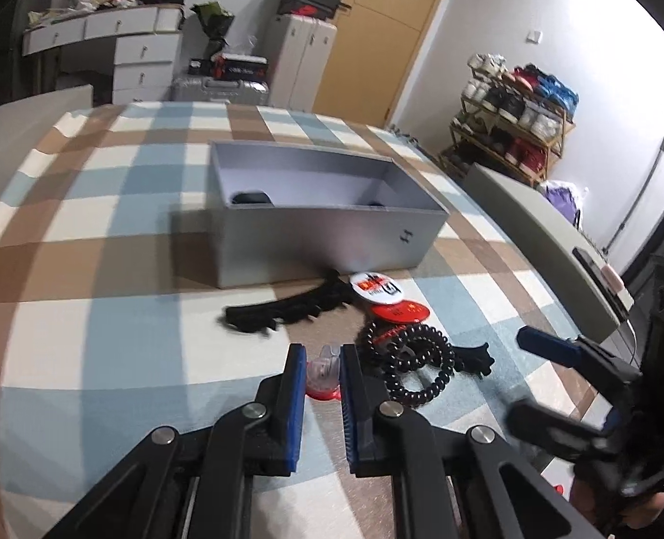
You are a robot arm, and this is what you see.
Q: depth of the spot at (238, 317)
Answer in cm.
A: The spot at (238, 317) sits about 16cm away.
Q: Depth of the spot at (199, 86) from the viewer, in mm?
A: 1067mm or so.
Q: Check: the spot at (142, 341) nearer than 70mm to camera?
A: no
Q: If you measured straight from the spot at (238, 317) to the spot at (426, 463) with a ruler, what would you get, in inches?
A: It's about 5in.
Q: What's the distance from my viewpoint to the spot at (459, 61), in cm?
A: Close to 166cm.
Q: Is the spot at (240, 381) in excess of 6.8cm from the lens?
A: yes
